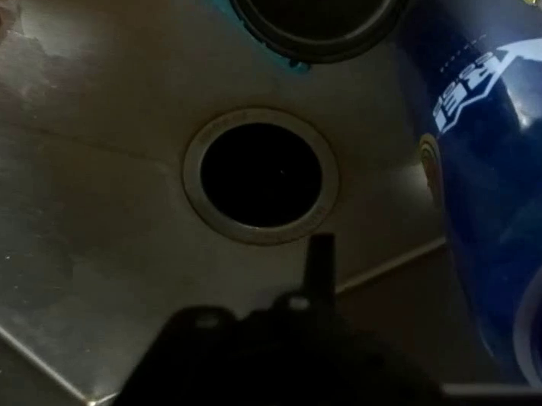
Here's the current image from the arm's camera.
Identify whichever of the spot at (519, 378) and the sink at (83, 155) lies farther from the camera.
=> The sink at (83, 155).
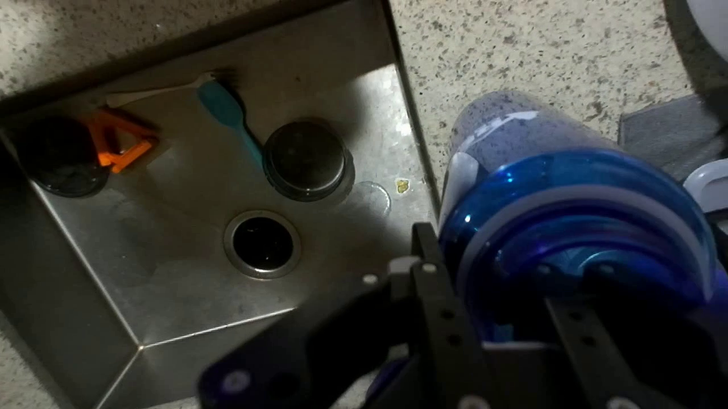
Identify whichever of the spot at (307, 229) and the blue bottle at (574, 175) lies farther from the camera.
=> The spot at (307, 229).
